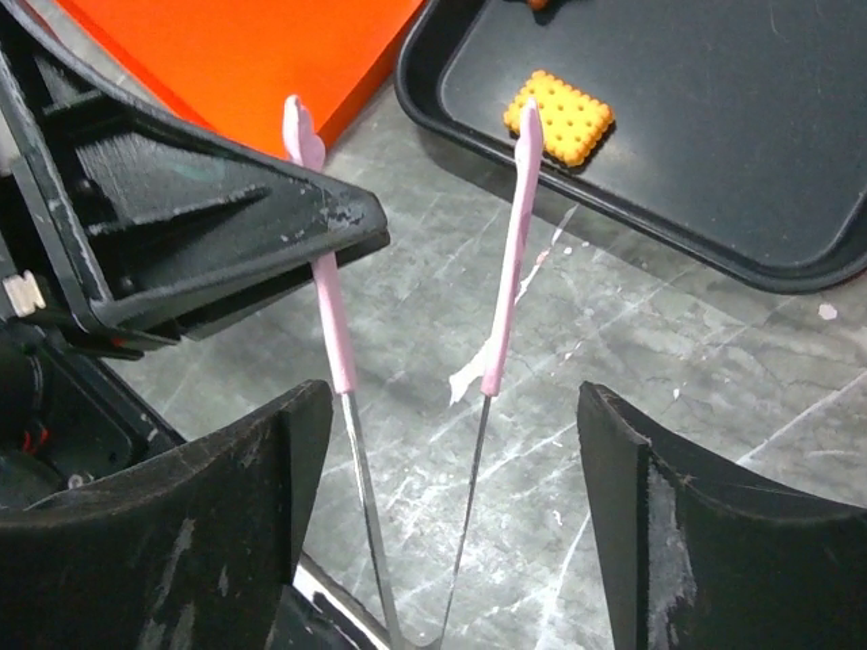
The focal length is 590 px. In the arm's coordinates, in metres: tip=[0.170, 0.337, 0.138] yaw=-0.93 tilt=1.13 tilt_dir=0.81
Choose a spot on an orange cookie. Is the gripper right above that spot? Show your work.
Orange cookie: at (575, 115)
Spot straight below the gripper: (558, 424)
Error right in the picture ~ 0.015 m
Error up in the picture ~ 0.144 m
Picture right, in the arm's axes = (cos(yaw), sin(yaw)) = (cos(-0.93), sin(-0.93)) = (0.598, -0.802)
Picture up, in the arm's axes = (-sin(yaw), cos(yaw)) = (0.802, 0.598)
Move = error right * picture right + error up * picture up = 0.015 * (0.598, -0.802) + 0.144 * (0.802, 0.598) = (0.124, 0.074) m
New position = tip + move = (0.170, 0.337) + (0.124, 0.074) = (0.294, 0.411) m
Length of the move = sqrt(0.124**2 + 0.074**2) = 0.144 m
Lined up (within 0.02 m)? 0.144 >= 0.02, so no
